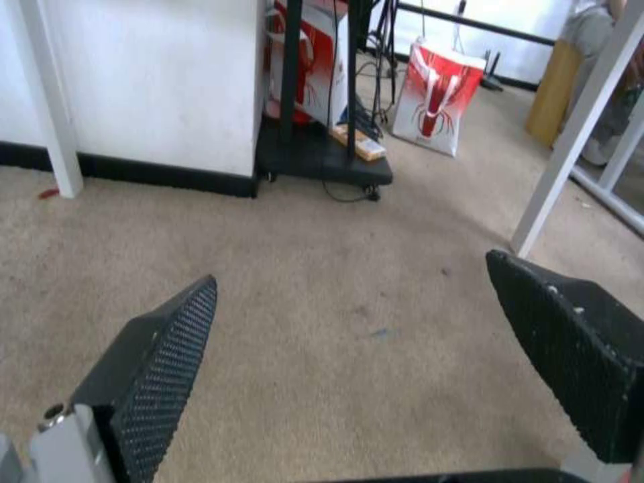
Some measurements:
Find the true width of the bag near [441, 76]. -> It's about 260 millimetres across.
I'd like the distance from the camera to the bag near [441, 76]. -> Around 1303 millimetres.
